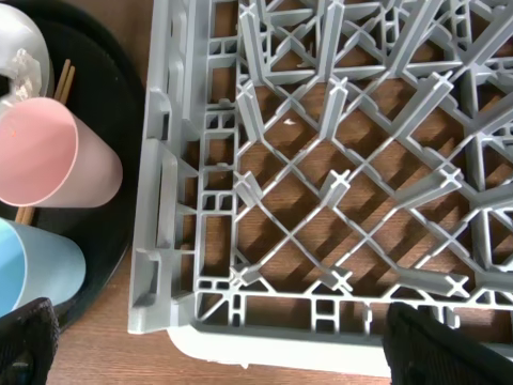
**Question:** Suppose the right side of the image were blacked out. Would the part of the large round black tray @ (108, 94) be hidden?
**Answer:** no

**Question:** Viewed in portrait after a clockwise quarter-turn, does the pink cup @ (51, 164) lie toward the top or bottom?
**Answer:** top

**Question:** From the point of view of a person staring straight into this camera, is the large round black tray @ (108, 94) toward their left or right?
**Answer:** right

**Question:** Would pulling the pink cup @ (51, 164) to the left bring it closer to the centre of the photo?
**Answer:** no

